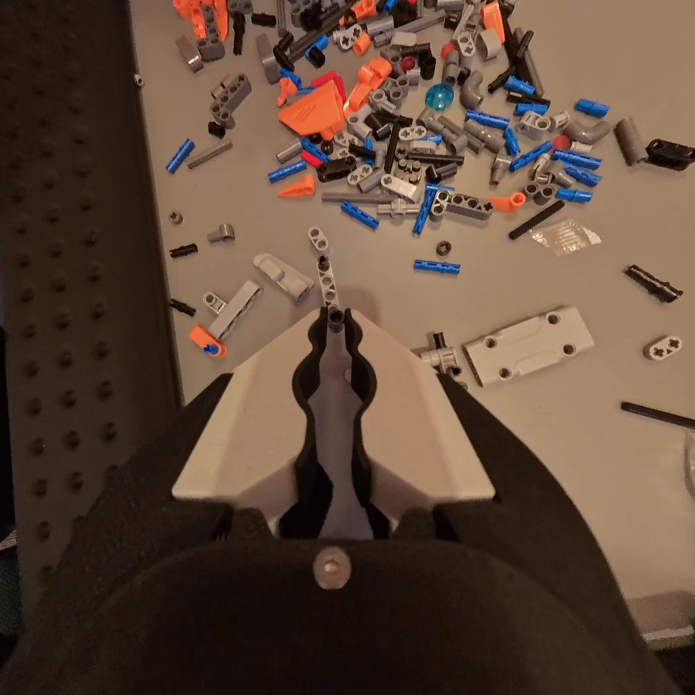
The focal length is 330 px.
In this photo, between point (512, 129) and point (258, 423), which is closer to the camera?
point (258, 423)

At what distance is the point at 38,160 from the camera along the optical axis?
18.9 cm

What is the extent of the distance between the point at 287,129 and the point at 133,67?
12.0 centimetres

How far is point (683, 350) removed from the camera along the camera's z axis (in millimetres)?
165

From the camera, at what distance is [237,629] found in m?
0.043

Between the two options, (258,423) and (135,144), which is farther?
(135,144)

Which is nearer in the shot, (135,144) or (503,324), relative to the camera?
(503,324)

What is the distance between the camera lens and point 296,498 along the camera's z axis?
0.074m

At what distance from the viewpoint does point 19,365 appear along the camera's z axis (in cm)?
17.6

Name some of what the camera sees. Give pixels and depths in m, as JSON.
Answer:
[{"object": "flat grey plate", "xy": [528, 344], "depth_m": 0.166}]

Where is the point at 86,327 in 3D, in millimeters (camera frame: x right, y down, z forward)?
(-144, -11, 174)

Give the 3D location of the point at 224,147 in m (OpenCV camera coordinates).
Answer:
(-0.078, -0.125, 0.199)

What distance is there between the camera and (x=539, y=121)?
0.582ft

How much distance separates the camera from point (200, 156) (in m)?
0.198

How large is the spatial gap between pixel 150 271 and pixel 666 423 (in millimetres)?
279

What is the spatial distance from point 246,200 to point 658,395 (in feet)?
0.796

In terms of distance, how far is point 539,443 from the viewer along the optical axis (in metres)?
0.167

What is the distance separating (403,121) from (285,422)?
0.189 meters
